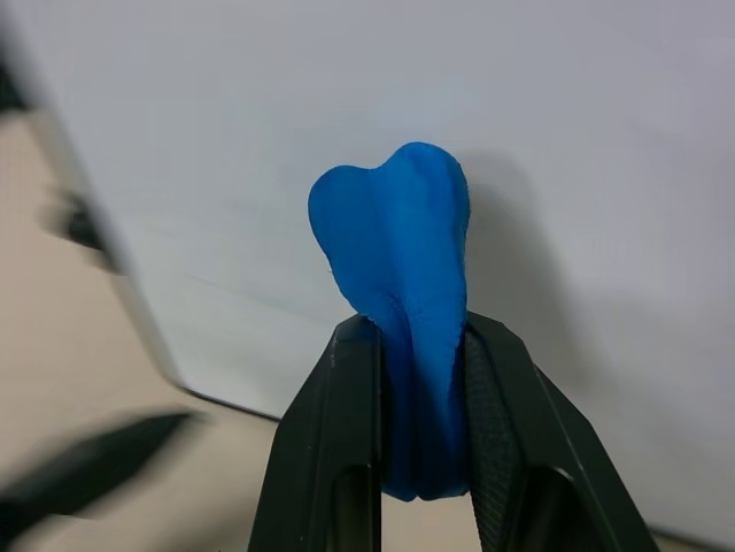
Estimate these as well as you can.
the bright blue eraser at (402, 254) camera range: 8.6 centimetres
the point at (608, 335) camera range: 11.6 centimetres
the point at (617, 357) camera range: 11.8 centimetres
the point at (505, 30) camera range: 8.4 centimetres
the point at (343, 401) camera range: 6.5 centimetres
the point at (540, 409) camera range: 6.4 centimetres
